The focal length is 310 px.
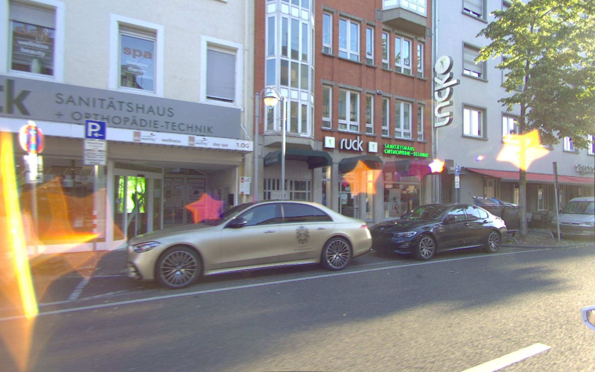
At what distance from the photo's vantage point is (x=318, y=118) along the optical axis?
11.7 metres

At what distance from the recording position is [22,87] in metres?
6.83

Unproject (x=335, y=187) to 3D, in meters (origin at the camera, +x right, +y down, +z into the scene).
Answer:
(1.41, -0.05, 12.00)

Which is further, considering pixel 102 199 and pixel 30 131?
pixel 102 199

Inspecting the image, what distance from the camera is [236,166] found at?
10269mm

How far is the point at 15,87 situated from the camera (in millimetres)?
6790

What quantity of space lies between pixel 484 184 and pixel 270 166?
1268 centimetres

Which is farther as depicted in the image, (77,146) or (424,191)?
(424,191)

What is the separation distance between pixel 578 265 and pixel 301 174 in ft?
26.3

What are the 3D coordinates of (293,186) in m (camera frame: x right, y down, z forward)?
(-0.28, -0.09, 13.13)

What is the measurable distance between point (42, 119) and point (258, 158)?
5753 mm

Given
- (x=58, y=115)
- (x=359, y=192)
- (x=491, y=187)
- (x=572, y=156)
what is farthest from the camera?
(x=572, y=156)

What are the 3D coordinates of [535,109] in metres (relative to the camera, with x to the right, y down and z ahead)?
(7.45, -2.40, 9.65)

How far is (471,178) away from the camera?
52.4 feet

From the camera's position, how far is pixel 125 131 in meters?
7.59

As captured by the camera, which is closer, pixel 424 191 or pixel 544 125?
pixel 544 125

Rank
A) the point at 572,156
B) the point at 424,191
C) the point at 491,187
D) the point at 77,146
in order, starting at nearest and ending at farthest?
the point at 77,146, the point at 424,191, the point at 491,187, the point at 572,156

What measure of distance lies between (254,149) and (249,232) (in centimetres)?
341

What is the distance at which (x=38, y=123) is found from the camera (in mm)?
6899

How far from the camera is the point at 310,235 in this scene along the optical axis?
21.0 ft

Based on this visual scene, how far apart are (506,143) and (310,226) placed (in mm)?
16293

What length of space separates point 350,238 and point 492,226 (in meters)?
5.47

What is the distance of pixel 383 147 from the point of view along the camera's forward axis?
12968 mm
